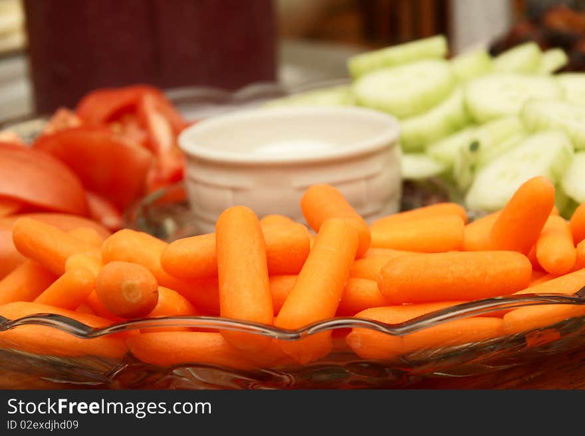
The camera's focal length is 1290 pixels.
### Figure out whether the spot at pixel <155, 119> or the white ceramic bowl is nearer the camera.
The white ceramic bowl.

### Is the red tomato slice at <102, 162> or the single baby carrot at <453, 276> the nearer one?
The single baby carrot.

### With the spot at pixel <134, 252> as zero, what's the depth of the spot at pixel <570, 37>? Roughly is fine. Say it as you would aloud.
Twenty-six centimetres.

### How far does the sliced cucumber at <405, 87> lie from the point of view of this shot? Roughly is fine. Say it as you would aloud.
Sixty-two centimetres.

